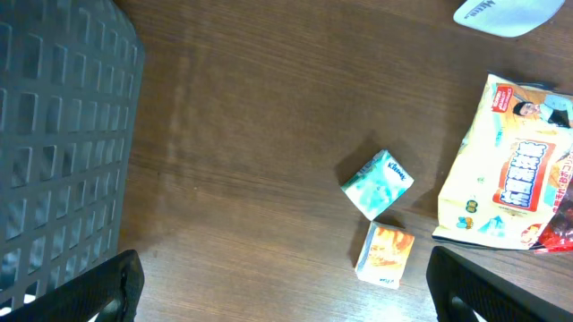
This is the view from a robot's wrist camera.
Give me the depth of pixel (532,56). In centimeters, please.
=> approximately 36.9 cm
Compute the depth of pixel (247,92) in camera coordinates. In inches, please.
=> approximately 14.7 in
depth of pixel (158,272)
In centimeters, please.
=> approximately 39.9 cm
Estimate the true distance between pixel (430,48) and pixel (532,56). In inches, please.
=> approximately 5.2 in
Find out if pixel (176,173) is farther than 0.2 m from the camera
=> yes
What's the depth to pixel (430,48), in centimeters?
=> approximately 36.8 cm
